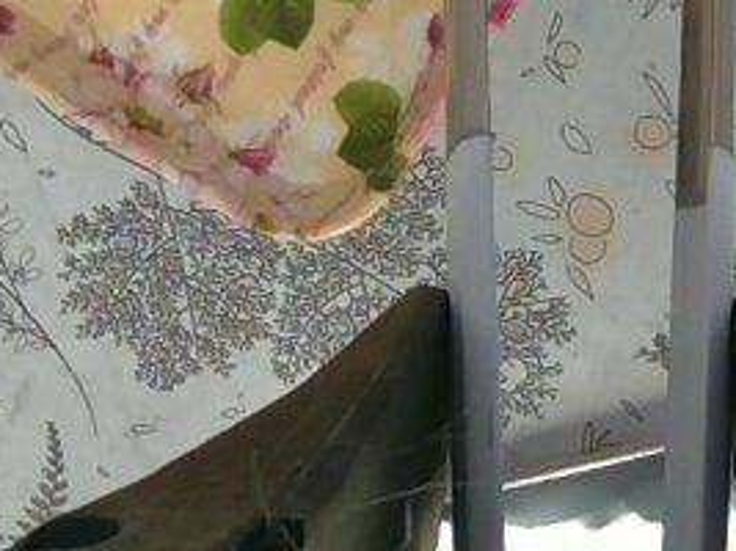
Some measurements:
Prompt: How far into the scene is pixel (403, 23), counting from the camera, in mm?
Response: 268 mm

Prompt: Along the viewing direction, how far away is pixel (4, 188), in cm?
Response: 29.7 cm

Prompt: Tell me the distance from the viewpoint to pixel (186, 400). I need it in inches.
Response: 11.8 in

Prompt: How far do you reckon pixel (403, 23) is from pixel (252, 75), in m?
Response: 0.037 m

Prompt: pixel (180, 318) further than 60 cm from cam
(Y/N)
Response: N

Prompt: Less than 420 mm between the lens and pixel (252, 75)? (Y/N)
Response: Y

